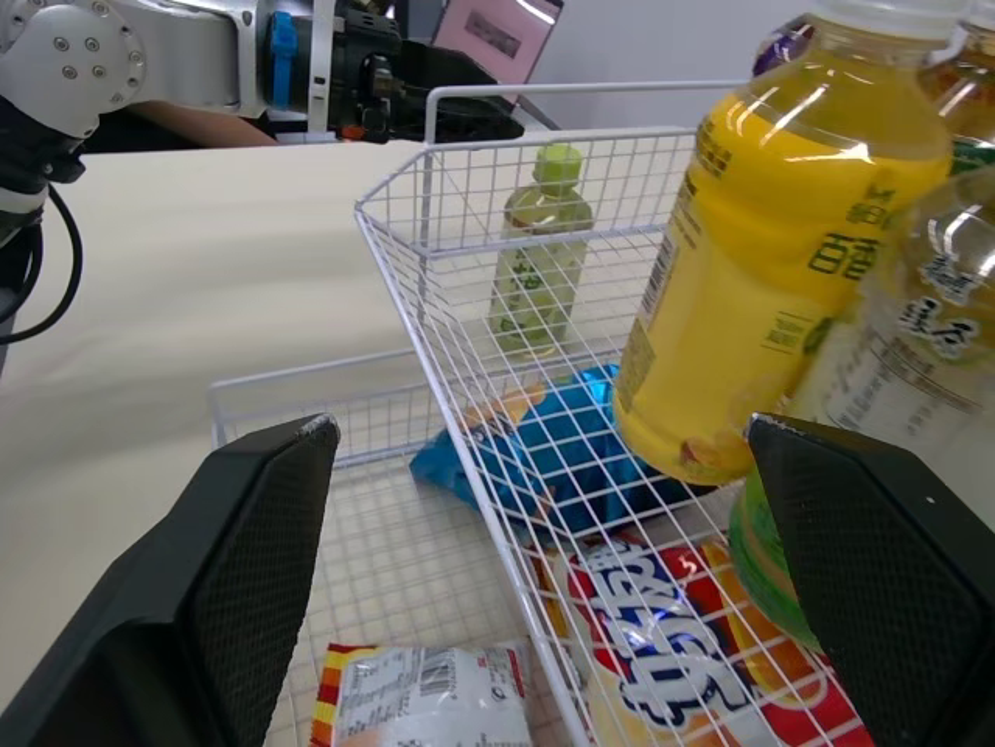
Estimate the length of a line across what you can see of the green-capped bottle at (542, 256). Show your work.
Actual size ≈ 14.8 cm
Edge pixels: (529, 352), (559, 144)
Size in the image = √((559 − 529)² + (352 − 144)²) = 210 px
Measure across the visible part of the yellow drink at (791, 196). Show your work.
Actual size ≈ 13.2 cm
Edge pixels: (627, 442), (897, 39)
Size in the image = √((897 − 627)² + (442 − 39)²) = 485 px
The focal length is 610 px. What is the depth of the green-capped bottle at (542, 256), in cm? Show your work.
Distance = focal length × actual size / size in the image = 610 × 14.8 / 210 = 43.0 cm
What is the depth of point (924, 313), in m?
0.113
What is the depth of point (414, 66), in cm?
35.7
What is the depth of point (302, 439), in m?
0.085
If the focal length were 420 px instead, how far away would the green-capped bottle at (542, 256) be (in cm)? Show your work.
Distance = focal length × actual size / size in the image = 420 × 14.8 / 210 = 29.6 cm
